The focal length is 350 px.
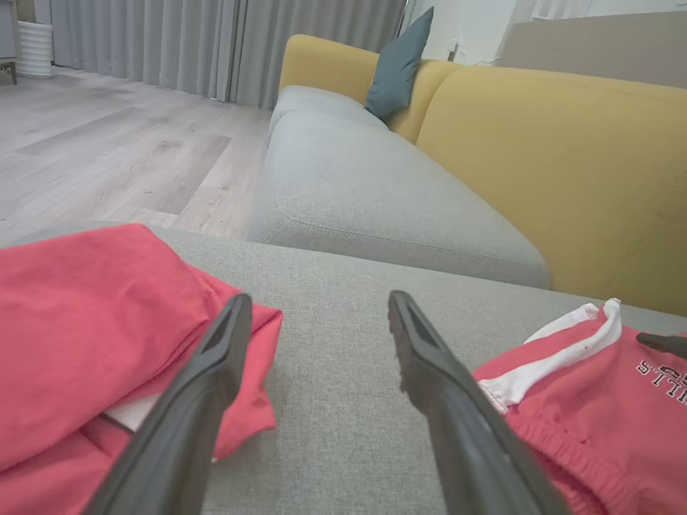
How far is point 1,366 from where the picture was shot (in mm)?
134

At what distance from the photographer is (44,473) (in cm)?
12.1

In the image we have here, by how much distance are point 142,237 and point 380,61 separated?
208.2 cm

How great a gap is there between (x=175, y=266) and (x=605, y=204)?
726 mm

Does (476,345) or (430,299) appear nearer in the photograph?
(476,345)

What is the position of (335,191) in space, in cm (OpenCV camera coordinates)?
(-1.4, -11.8, 63.5)

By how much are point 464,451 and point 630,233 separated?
0.711m

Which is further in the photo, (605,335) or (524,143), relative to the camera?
(524,143)

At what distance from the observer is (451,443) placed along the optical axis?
2.57 inches

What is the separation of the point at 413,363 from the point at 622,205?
0.711 m

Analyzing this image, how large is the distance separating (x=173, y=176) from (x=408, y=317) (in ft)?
5.084

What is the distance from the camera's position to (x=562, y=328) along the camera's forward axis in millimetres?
333

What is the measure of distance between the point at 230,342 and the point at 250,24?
3693 mm

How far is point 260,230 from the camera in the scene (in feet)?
1.911

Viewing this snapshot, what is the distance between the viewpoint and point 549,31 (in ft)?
4.448

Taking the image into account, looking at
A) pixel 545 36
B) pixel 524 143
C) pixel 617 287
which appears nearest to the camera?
pixel 617 287

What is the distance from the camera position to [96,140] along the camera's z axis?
1550mm

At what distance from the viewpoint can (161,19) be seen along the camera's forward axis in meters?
2.919

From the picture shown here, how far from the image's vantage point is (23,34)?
2166 millimetres

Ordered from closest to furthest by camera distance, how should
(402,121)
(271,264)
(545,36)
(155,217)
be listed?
1. (271,264)
2. (155,217)
3. (545,36)
4. (402,121)

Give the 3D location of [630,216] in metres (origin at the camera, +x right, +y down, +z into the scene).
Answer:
(0.475, -0.068, 0.603)

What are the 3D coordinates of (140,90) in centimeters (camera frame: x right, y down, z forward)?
(-169.3, -140.2, 282.8)

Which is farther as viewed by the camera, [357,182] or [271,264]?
[357,182]
